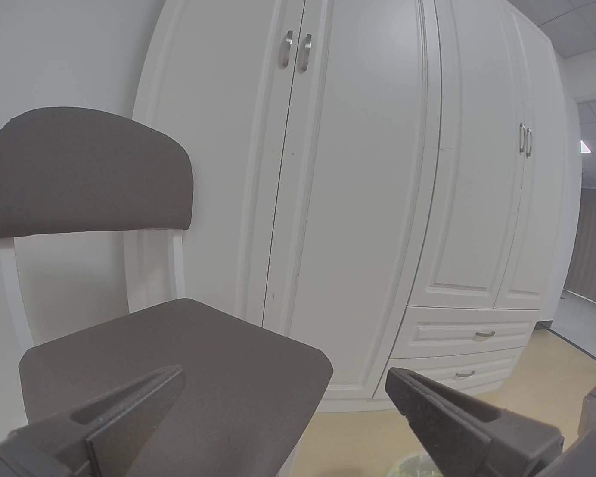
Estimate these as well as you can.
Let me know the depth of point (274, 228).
0.523 meters
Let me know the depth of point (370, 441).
0.530 meters
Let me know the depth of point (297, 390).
0.250 meters
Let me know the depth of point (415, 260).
0.568 meters
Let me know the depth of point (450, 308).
0.601 meters
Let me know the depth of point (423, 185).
0.538 meters
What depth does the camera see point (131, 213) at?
0.337 meters
